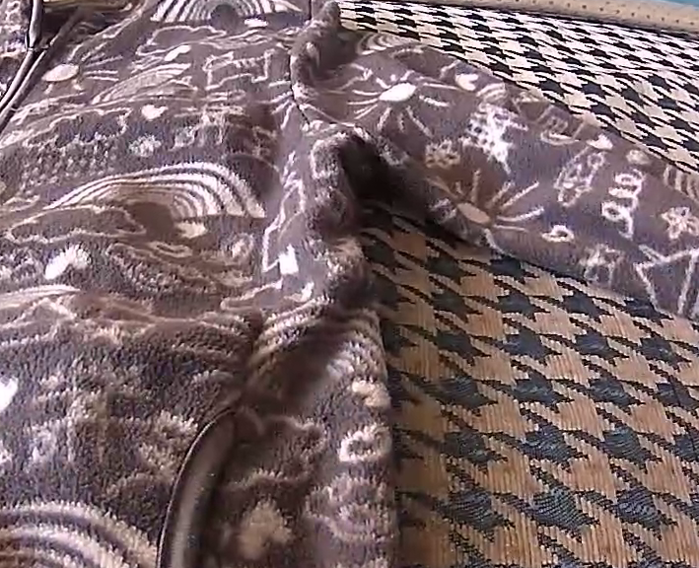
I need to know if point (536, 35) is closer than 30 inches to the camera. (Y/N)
Y
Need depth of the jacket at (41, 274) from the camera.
About 9.5 inches
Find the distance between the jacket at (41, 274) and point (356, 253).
About 4.3 inches
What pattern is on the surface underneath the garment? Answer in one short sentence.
It has a dark and beige houndstooth pattern.
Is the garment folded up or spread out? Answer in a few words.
Spread out, slightly rumpled
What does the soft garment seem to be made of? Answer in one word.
Fleece
